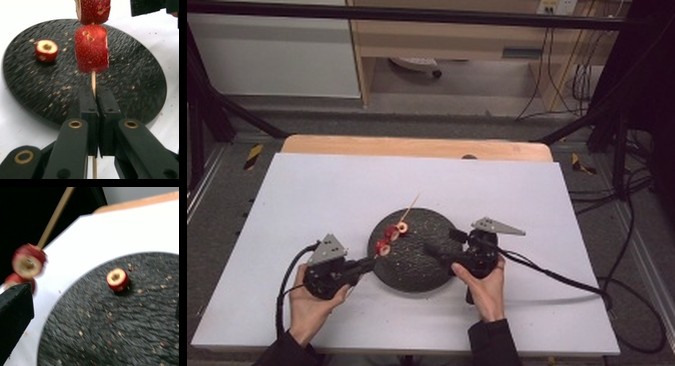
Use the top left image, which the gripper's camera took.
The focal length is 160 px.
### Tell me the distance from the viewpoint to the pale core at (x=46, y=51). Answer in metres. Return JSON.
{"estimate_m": 0.203}

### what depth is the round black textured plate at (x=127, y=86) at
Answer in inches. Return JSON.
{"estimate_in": 8.2}

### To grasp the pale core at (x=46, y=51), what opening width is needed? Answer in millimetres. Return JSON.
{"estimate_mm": 28}

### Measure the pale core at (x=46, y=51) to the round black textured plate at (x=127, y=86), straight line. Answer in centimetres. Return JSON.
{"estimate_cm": 11.2}

